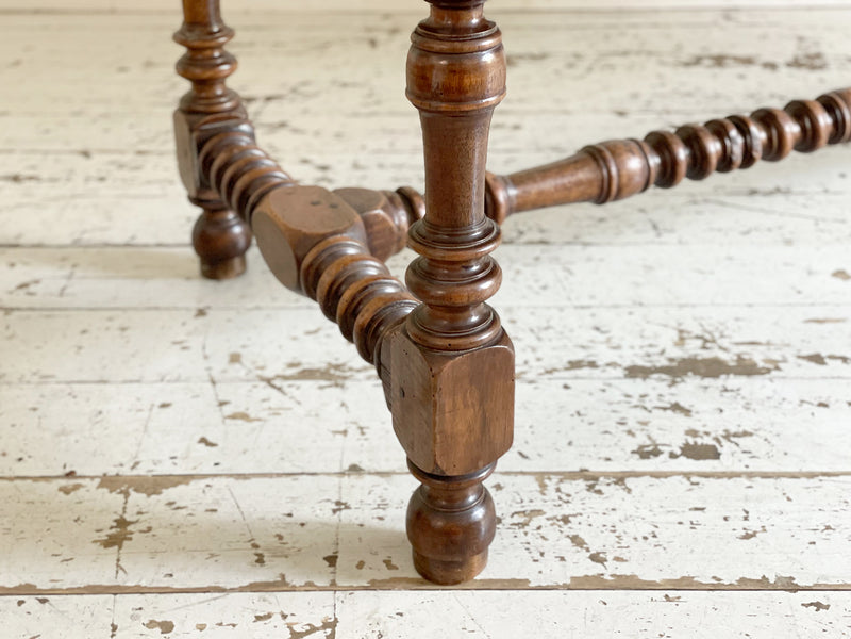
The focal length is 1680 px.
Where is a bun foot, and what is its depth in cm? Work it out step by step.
Location: (450, 525)
Opposite edges: (448, 585), (453, 477)
Apparent span = √((453 − 448)² + (585 − 477)²) = 108 px
Actual span ≈ 6.2 cm
Distance from the camera = focal length × actual span ÷ apparent span = 1680 × 6.2 ÷ 108 = 96.4 cm
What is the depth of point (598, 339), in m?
1.22
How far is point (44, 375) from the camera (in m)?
1.18
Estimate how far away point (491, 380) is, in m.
0.94
